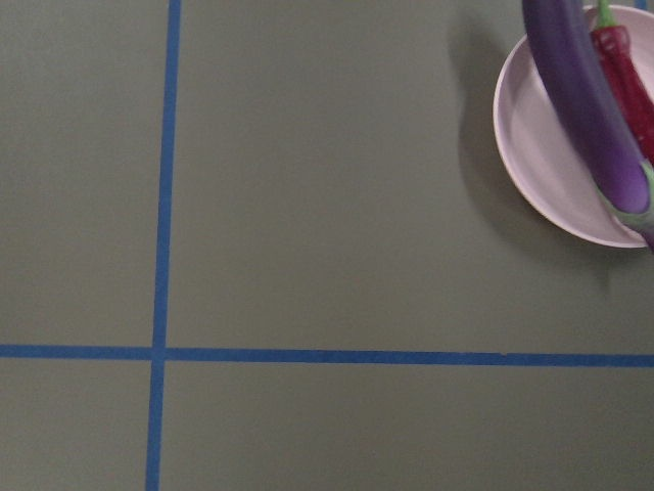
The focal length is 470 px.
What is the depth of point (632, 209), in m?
0.342
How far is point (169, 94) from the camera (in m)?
0.389
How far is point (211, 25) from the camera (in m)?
0.397
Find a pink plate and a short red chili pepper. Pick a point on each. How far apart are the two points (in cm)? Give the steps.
Pink plate: at (546, 169), depth ≈ 38.6 cm
Short red chili pepper: at (611, 41), depth ≈ 36.1 cm
Gap across the image ≈ 10.2 cm
Depth gap = 38.6 − 36.1 = 2.5 cm
Total distance = √(gap across the image² + depth gap²) = √(10.2² + 2.5²) = 10.5 cm
